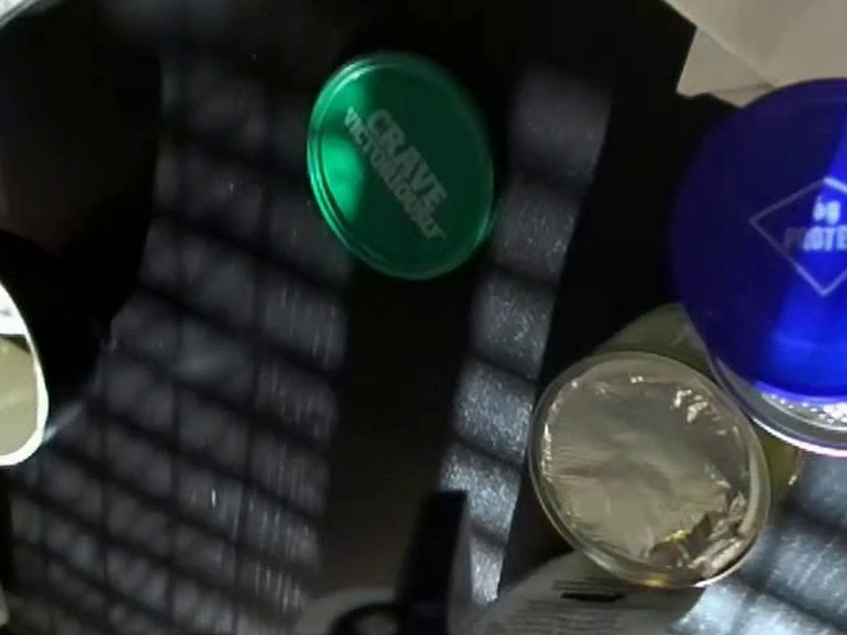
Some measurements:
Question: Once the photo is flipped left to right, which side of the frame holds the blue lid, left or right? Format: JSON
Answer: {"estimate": "left"}

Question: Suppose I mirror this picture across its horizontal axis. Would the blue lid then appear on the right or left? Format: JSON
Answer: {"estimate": "right"}

